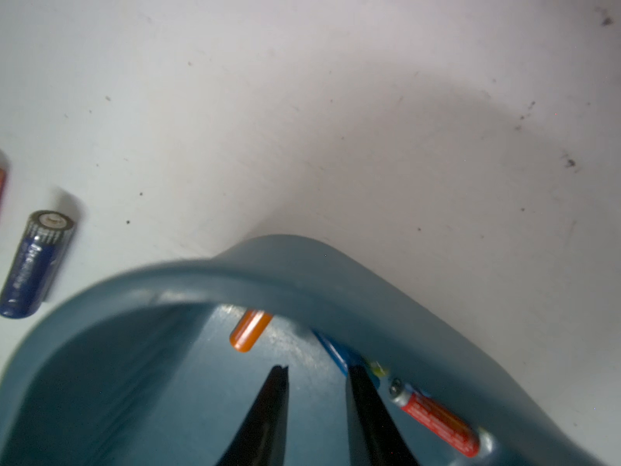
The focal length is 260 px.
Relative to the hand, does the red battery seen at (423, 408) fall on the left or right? right
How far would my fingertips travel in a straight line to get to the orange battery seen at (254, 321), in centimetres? 3
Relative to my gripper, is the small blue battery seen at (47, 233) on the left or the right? left
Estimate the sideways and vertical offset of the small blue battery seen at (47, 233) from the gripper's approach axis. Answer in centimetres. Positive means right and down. -11, -4
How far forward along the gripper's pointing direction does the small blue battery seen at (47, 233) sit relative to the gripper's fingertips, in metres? 0.03
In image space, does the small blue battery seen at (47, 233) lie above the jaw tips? yes
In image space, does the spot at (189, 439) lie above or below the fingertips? below
